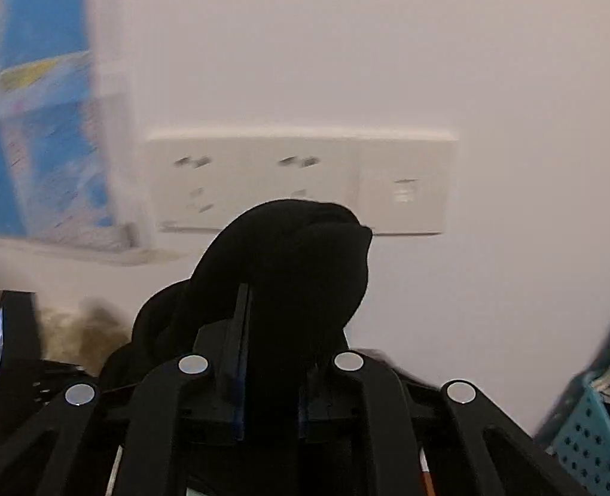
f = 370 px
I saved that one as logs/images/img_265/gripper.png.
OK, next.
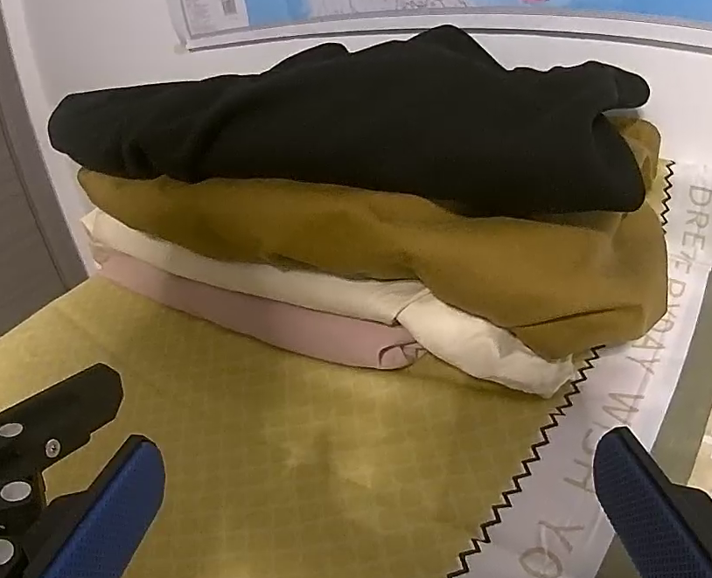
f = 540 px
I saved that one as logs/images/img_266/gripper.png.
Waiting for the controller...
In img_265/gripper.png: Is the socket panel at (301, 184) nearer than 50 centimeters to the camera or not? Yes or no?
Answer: yes
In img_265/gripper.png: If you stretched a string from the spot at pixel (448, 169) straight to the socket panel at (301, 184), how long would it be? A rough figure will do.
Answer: 12 centimeters
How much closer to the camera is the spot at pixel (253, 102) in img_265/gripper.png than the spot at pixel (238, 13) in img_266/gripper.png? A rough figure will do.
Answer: 37 centimeters
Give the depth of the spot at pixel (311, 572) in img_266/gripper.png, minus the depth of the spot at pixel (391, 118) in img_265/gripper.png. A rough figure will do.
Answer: -5 centimeters
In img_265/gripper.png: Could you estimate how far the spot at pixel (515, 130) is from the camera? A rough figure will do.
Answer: 26 centimeters
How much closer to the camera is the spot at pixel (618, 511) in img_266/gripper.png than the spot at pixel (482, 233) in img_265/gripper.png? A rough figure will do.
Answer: 22 centimeters
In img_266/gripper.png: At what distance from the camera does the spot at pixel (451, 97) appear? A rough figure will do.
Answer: 25 centimeters
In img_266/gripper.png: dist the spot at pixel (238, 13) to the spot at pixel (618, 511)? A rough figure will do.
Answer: 70 centimeters
